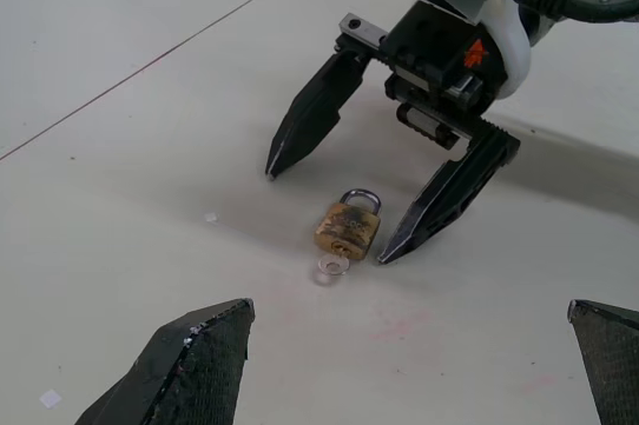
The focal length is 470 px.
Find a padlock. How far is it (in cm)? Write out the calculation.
Location: (348, 226)
Endpoints: (328, 211), (375, 235)
Size in pixels = sqrt((375 - 328)**2 + (235 - 211)**2) = 53 px
Actual size ~ 2.3 cm
Depth = focal length * actual size / size in pixels = 470 * 2.3 / 53 = 20.4 cm
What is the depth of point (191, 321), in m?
0.08
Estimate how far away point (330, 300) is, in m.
0.18
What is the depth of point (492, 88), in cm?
20.0
